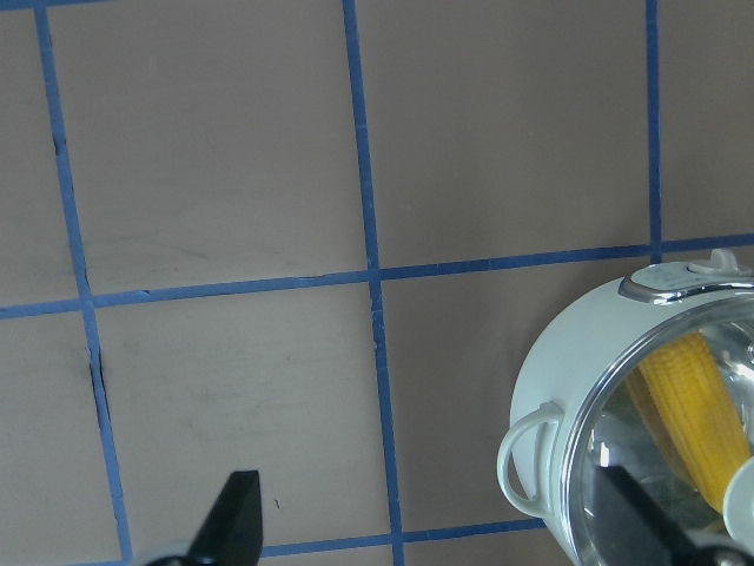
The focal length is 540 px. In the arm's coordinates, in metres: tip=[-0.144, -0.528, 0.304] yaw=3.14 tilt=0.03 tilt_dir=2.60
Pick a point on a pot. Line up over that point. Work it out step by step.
Pot: at (577, 367)
Going straight down, the gripper lands at: (387, 310)
Error right in the picture ~ 0.124 m
Error up in the picture ~ -0.024 m
Picture right, in the arm's axes = (cos(yaw), sin(yaw)) = (cos(3.14), sin(3.14)) = (-1.000, 0.002)
Picture up, in the arm's axes = (-sin(yaw), cos(yaw)) = (-0.002, -1.000)
Move = error right * picture right + error up * picture up = 0.124 * (-1.000, 0.002) + (-0.024) * (-0.002, -1.000) = (-0.124, 0.024) m
Goal = tip + move = (-0.144, -0.528) + (-0.124, 0.024) = (-0.268, -0.504) m
Distance to move = sqrt((-0.124)**2 + 0.024**2) = 0.126 m
Lined up to begin with (within 0.02 m)? 0.126 >= 0.02, so no
